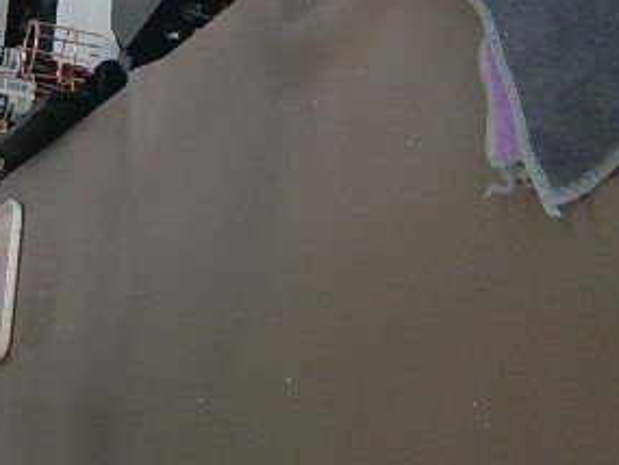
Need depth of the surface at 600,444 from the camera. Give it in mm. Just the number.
399

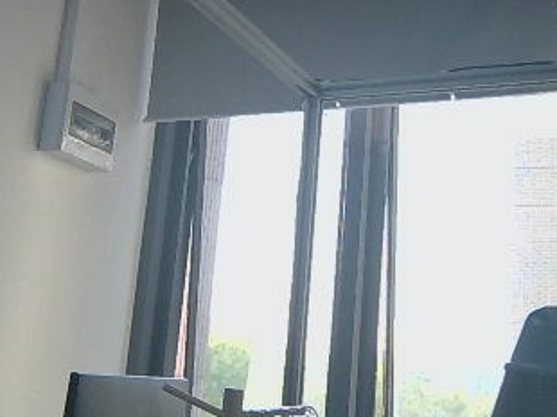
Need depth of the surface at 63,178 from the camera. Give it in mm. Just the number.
2867

